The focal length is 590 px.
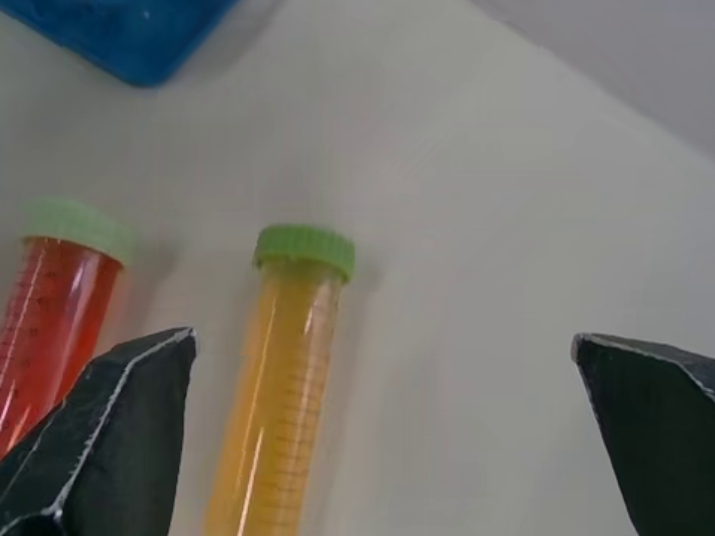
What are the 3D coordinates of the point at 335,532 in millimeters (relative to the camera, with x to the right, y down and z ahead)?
(-7, 87, 192)

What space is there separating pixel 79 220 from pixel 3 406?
0.060 meters

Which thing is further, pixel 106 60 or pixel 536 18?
pixel 536 18

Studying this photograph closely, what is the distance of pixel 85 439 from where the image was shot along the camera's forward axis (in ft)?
0.202

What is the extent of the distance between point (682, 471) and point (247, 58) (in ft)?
0.759

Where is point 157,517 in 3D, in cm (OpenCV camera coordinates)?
(-2.6, 3.2, 7.4)

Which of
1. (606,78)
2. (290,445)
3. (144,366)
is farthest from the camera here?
(606,78)

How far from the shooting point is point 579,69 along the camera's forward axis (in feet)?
0.958

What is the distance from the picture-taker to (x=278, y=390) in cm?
18.4

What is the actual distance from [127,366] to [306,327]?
0.119m

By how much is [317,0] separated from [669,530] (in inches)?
10.23

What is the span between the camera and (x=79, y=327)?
17.8 cm

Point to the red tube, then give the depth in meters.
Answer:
[29, 342], 0.172 meters

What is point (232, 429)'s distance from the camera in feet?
0.606

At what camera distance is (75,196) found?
0.215 meters

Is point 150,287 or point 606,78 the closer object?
point 150,287

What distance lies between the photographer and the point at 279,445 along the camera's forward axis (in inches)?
7.08

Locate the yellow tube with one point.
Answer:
(275, 403)

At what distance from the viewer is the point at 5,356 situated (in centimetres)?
17.1
